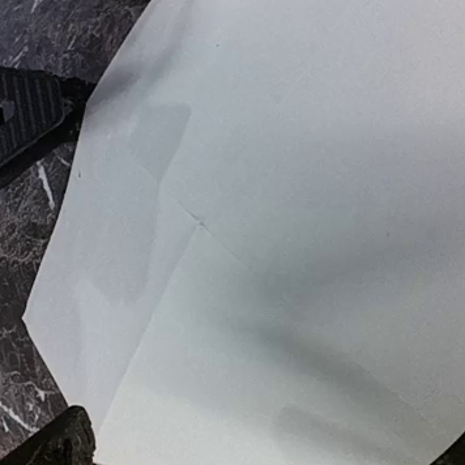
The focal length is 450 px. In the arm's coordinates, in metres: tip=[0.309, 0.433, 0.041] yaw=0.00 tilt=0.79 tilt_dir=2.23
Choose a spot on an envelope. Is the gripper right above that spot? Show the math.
Envelope: at (375, 129)
Spot straight below the gripper: (334, 407)
Offset right in the picture ~ 0.014 m
Offset up in the picture ~ 0.077 m
Picture right, in the arm's axes = (cos(yaw), sin(yaw)) = (cos(0.00), sin(0.00)) = (1.000, 0.000)
Picture up, in the arm's axes = (-sin(yaw), cos(yaw)) = (0.000, 1.000)
Move = offset right * picture right + offset up * picture up = 0.014 * (1.000, 0.000) + 0.077 * (0.000, 1.000) = (0.014, 0.077) m
New position = tip + move = (0.309, 0.433) + (0.014, 0.077) = (0.323, 0.510) m
Length of the move = sqrt(0.014**2 + 0.077**2) = 0.078 m
Lined up (within 0.02 m)? 0.078 >= 0.02, so no
